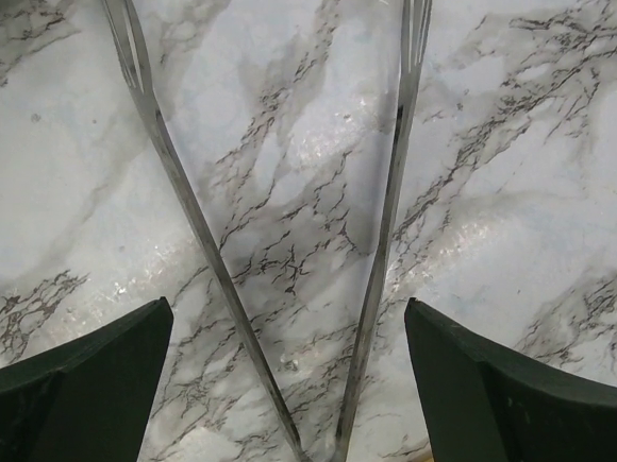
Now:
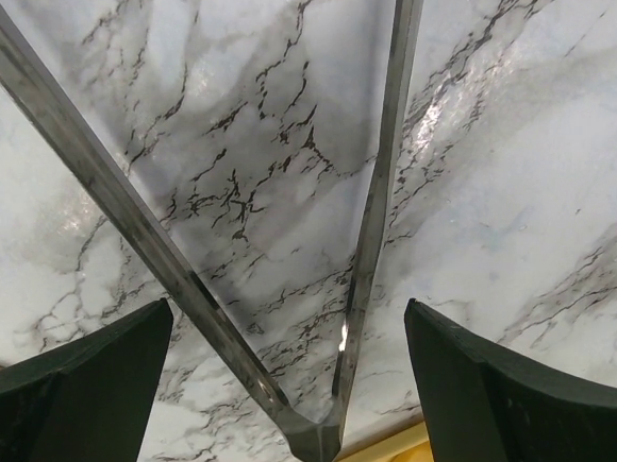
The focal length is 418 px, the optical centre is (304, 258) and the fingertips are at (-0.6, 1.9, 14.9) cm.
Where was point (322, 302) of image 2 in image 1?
[342, 347]
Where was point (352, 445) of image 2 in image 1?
out of view
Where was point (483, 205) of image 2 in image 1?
[454, 282]
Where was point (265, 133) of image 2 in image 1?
[316, 223]
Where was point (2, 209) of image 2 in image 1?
[135, 257]
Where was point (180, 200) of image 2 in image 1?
[254, 261]
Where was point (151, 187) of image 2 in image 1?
[237, 251]
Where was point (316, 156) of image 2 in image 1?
[346, 240]
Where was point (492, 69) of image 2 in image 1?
[454, 197]
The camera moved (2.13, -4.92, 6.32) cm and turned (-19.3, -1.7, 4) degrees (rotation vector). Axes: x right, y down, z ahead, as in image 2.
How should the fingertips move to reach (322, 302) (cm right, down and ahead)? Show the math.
In image 1: (342, 347)
Lens distortion: small
Without the rotation = (342, 347) rotated by (19.3, 1.7, -4) degrees = (355, 201)
Shift in y = 201 - 302 = -101 px
Pixels from centre = 201 - 258 = -57 px
Depth = (focal length × move down - pixels from centre × move ahead) / shift = (418 × (-4.92) - (-57) × 6.32) / (-101) = (-2056.56 - (-360.24)) / (-101) = -1696.32 / (-101) = 16.8 cm
Right of the camera = (x - centre x) × depth / focal length = (322 - 304) × 16.8 / 418 = 0.7 cm
Down from the camera = (y - centre y) × depth / focal length = (302 - 258) × 16.8 / 418 = 1.8 cm
From the fingertips = (right, down, depth) - fingertips = (0.7, 1.8, 16.8) - (-0.6, 1.9, 14.9) = (1.3, -0.1, 1.9) cm
Would closing now pinch that exact spot? maybe
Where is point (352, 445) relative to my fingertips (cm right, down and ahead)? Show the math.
In image 1: out of view, so can't triangulate
Estimated depth ≈ 20.9 cm
Right of the camera = (x - centre x) × depth / focal length = (352 - 304) × 20.9 / 418 = 2.4 cm
Down from the camera = (y - centre y) × depth / focal length = (445 - 258) × 20.9 / 418 = 9.3 cm
From the fingertips = (right, down, depth) - fingertips = (2.4, 9.3, 20.9) - (-0.6, 1.9, 14.9) = (3.0, 7.4, 6.0) cm
Would closing now pinch that exact spot? no
